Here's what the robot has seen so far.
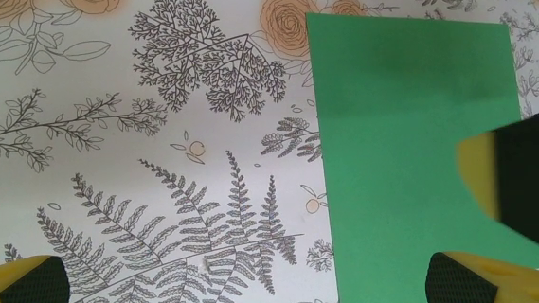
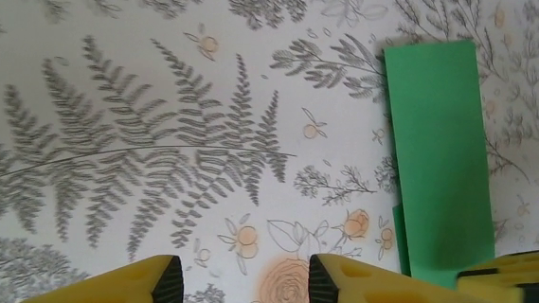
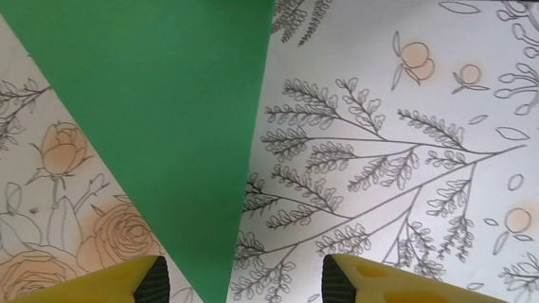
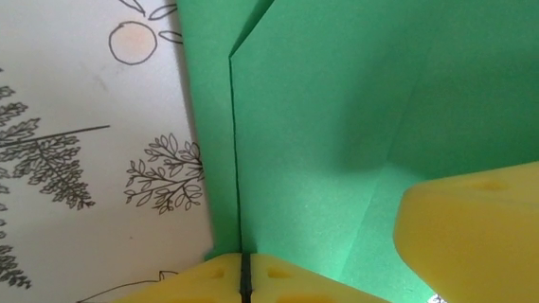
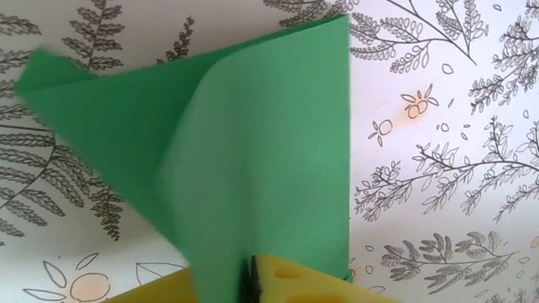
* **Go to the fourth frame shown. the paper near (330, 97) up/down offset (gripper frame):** 0.043 m up.
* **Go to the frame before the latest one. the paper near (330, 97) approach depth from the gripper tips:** 0.008 m.
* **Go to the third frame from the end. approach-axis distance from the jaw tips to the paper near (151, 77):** 0.046 m.
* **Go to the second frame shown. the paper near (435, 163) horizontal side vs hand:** Right.
